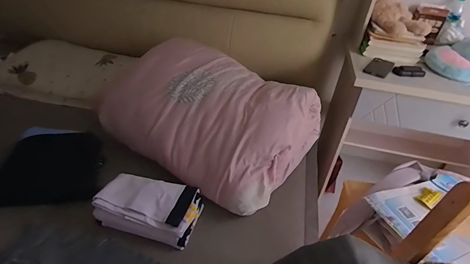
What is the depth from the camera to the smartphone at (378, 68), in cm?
109.1
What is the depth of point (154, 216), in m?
0.737
